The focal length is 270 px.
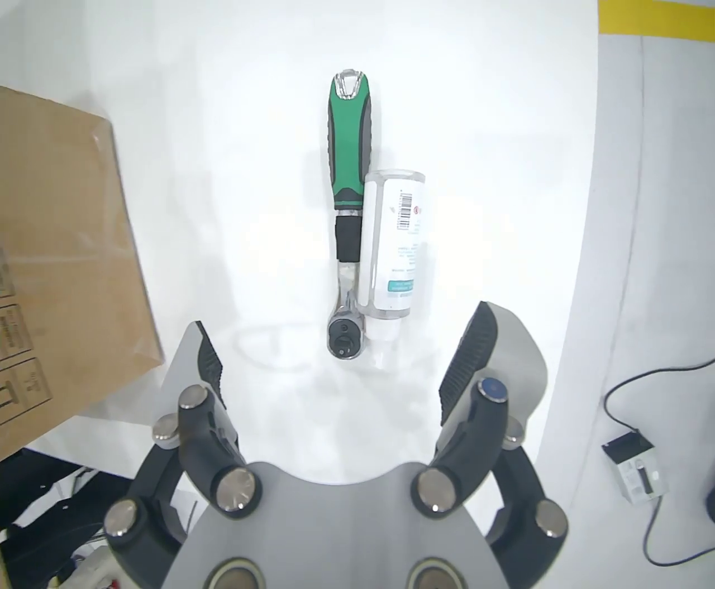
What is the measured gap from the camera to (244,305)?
0.249 meters

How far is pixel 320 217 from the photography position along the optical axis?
216mm

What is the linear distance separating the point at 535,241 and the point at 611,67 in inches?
32.28

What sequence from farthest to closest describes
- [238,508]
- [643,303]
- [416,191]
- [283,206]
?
1. [643,303]
2. [283,206]
3. [416,191]
4. [238,508]

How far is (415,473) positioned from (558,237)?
208mm

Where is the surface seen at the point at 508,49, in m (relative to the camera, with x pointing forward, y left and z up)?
(0.163, -0.105, 0.163)

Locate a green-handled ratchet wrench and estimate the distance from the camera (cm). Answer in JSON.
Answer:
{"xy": [349, 184], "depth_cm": 18.1}

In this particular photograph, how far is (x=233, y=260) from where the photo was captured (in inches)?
9.41

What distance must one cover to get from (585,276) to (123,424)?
102.5 centimetres

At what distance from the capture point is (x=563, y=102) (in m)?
0.167

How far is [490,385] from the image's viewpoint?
74 mm

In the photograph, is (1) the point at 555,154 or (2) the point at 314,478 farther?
(2) the point at 314,478

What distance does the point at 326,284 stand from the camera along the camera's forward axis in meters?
0.231

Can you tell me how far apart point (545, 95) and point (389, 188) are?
131 mm

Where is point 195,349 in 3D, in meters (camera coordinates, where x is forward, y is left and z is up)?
(0.097, 0.056, -0.021)

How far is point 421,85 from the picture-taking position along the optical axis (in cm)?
17.9

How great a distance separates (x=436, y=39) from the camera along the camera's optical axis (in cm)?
16.8

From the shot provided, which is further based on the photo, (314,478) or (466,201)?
(314,478)

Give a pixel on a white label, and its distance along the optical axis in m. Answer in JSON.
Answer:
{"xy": [396, 244], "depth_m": 0.170}
